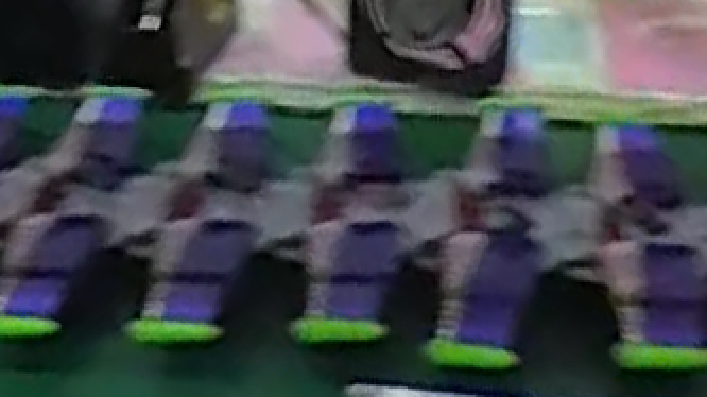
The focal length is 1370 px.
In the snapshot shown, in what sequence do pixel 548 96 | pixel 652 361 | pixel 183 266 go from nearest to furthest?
1. pixel 652 361
2. pixel 183 266
3. pixel 548 96

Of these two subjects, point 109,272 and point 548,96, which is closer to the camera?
point 109,272

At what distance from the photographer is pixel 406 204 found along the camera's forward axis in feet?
2.56

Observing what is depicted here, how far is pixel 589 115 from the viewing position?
36.12 inches

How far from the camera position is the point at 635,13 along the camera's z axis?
112.8 centimetres

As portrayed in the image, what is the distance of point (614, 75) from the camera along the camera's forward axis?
114.1cm

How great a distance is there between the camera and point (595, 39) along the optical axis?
108.7 cm

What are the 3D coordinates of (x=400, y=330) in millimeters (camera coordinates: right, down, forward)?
(23, 66, 686)

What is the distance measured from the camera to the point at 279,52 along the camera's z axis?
1.04 m

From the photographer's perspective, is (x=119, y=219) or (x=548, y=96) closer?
(x=119, y=219)

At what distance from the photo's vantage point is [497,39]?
3.160 feet

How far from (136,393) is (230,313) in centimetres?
6.8

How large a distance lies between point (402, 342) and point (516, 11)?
0.34 meters

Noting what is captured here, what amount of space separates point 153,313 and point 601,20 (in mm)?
563

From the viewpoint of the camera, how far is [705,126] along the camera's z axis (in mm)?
922

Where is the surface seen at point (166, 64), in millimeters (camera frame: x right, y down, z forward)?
(-131, -93, 952)

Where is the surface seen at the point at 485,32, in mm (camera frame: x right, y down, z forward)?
(92, -116, 968)

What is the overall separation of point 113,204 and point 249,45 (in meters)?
0.29

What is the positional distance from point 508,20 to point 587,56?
0.15 meters

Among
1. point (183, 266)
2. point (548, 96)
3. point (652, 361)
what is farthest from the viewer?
point (548, 96)

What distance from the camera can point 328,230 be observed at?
2.524ft
